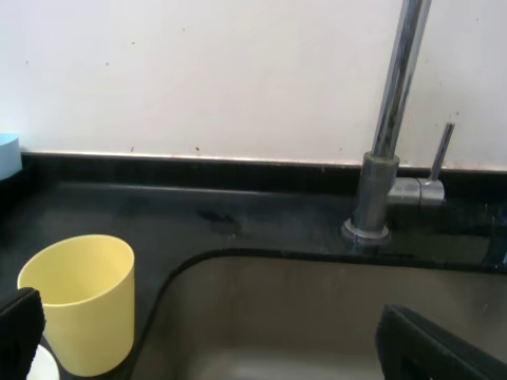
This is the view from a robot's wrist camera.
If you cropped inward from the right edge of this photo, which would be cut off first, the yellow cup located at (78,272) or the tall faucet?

The tall faucet.

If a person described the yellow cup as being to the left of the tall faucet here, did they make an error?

No.

